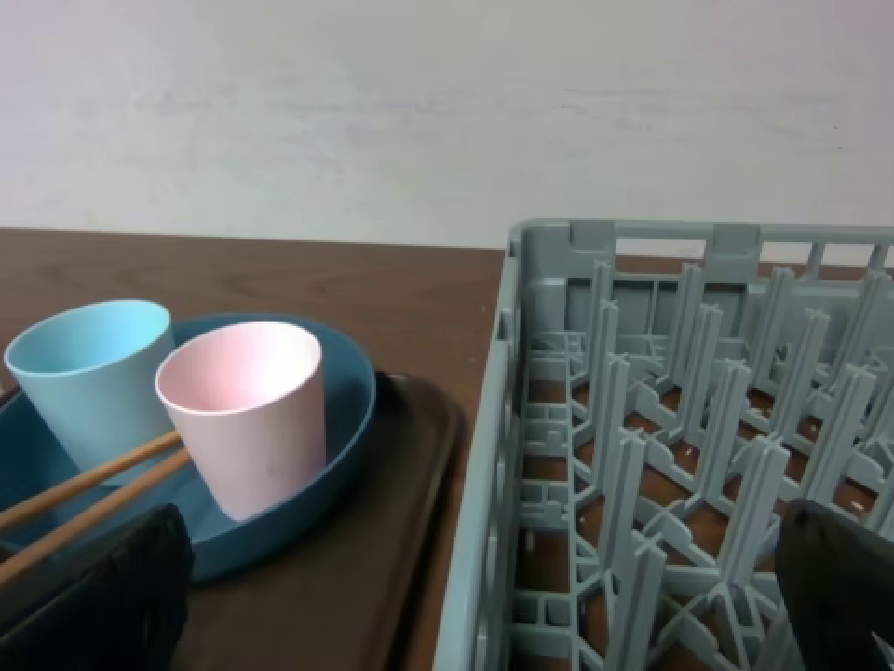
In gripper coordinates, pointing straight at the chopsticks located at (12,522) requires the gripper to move down.
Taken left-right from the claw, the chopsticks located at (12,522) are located 18.8 cm left.
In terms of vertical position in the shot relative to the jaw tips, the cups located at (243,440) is further up.
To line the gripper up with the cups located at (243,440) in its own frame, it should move 9.8 cm left and 7.9 cm down.
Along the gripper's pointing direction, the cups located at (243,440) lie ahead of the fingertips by 14.5 cm.
